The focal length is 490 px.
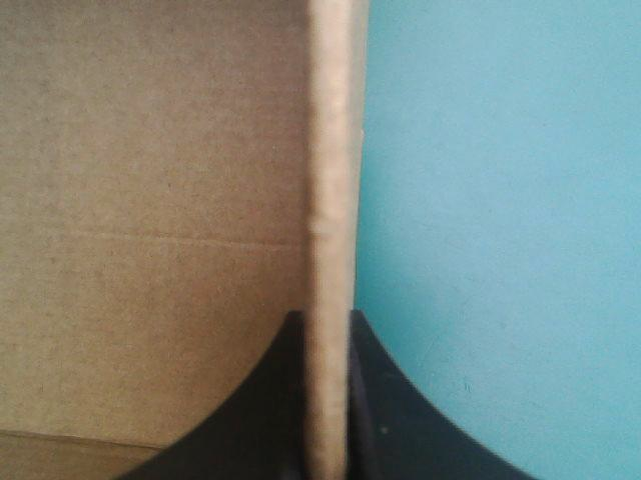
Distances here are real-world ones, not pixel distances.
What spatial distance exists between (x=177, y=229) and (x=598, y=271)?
22.4cm

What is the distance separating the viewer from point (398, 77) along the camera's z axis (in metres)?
0.291

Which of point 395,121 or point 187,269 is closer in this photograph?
point 187,269

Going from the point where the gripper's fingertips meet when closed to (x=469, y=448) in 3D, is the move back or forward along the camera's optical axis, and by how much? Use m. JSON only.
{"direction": "back", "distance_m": 0.055}

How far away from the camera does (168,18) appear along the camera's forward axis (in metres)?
0.153

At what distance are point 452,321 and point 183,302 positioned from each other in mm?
163

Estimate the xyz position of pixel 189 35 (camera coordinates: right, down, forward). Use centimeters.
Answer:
(-4.0, -5.6, 15.4)

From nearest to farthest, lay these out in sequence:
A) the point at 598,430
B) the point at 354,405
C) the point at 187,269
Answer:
1. the point at 354,405
2. the point at 187,269
3. the point at 598,430

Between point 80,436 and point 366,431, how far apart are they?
146 mm

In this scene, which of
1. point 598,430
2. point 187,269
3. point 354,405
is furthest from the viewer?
point 598,430

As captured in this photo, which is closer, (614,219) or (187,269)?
(187,269)

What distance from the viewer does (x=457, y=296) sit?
0.903ft

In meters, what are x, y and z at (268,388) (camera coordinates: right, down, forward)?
(-0.008, 0.029, 0.083)

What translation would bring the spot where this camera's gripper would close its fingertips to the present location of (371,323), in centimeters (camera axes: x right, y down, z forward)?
(2.8, 2.8, 15.7)

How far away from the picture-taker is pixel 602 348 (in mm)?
264

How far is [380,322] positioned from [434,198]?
0.077 meters

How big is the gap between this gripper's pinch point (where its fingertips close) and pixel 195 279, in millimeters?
61

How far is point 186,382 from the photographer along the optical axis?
171mm

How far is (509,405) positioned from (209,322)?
0.183 metres

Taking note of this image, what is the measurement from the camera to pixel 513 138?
27.9 centimetres

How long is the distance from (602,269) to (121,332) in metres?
0.240

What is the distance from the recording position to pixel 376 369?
9.1cm

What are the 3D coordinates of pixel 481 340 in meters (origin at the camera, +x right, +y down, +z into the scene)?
(0.088, 0.068, 0.272)

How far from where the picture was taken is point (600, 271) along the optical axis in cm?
26.8

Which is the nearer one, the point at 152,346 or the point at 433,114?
the point at 152,346

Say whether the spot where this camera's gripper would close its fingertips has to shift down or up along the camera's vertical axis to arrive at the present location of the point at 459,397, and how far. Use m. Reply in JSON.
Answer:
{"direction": "down", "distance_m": 0.066}

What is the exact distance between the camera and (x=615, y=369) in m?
0.262
